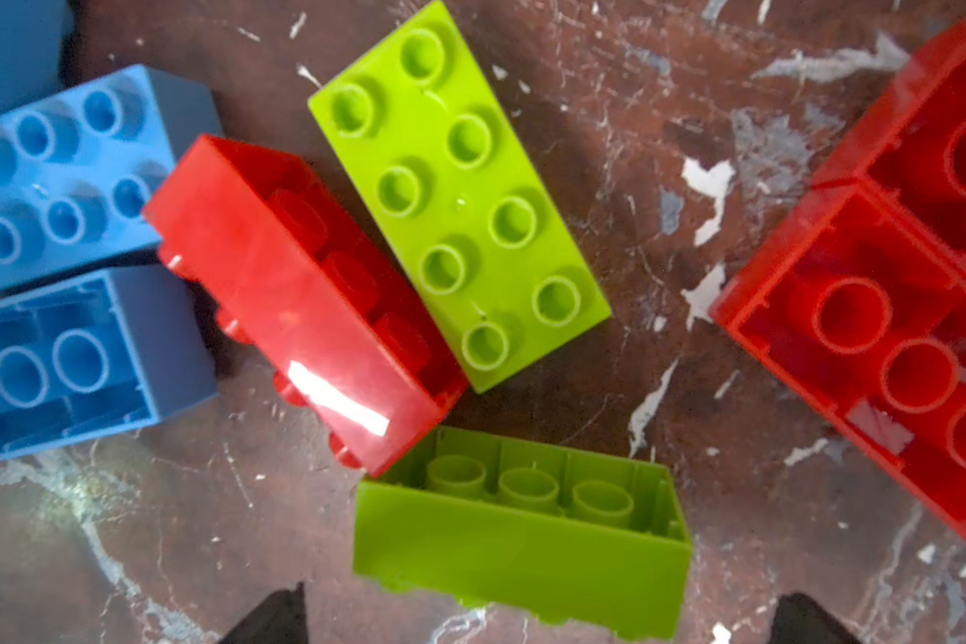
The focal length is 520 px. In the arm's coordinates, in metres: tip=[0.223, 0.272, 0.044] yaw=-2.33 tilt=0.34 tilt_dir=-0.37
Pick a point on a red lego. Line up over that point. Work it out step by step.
Red lego: at (314, 298)
Going straight down, the gripper lands at: (529, 597)
Error right in the picture ≈ -0.039 m
Error up in the picture ≈ 0.054 m
Picture right, in the arm's axes = (cos(yaw), sin(yaw)) = (cos(-2.33), sin(-2.33)) = (-0.688, -0.725)
Picture up, in the arm's axes = (-sin(yaw), cos(yaw)) = (0.725, -0.688)
Move = error right * picture right + error up * picture up = -0.039 * (-0.688, -0.725) + 0.054 * (0.725, -0.688) = (0.066, -0.009) m
Target = tip + move = (0.223, 0.272) + (0.066, -0.009) = (0.289, 0.263) m
Length of the move = sqrt(0.066^2 + (-0.009)^2) = 0.067 m
Lined up to begin with (within 0.02 m)? 0.067 >= 0.02, so no
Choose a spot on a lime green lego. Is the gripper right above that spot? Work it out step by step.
Lime green lego: at (410, 117)
Going straight down, the gripper lands at: (529, 597)
Error right in the picture ≈ -0.024 m
Error up in the picture ≈ 0.085 m
Picture right, in the arm's axes = (cos(yaw), sin(yaw)) = (cos(-2.33), sin(-2.33)) = (-0.688, -0.725)
Picture up, in the arm's axes = (-sin(yaw), cos(yaw)) = (0.725, -0.688)
Move = error right * picture right + error up * picture up = -0.024 * (-0.688, -0.725) + 0.085 * (0.725, -0.688) = (0.078, -0.041) m
Target = tip + move = (0.223, 0.272) + (0.078, -0.041) = (0.301, 0.231) m
Length of the move = sqrt(0.078^2 + (-0.041)^2) = 0.088 m
Lined up (within 0.02 m)? 0.088 >= 0.02, so no
